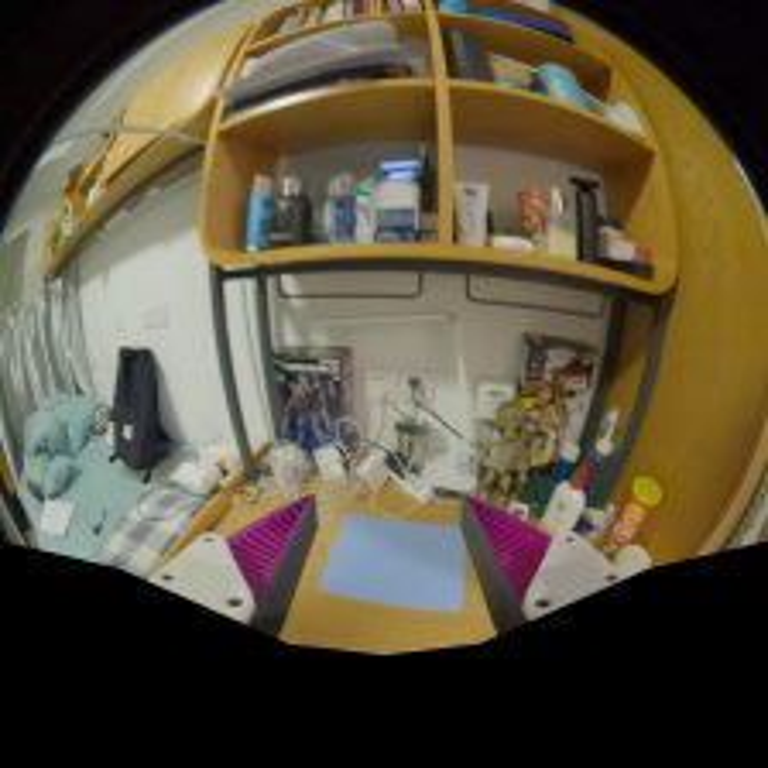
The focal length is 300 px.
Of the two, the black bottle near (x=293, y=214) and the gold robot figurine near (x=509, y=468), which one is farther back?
gold robot figurine
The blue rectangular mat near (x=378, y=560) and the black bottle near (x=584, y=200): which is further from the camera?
blue rectangular mat
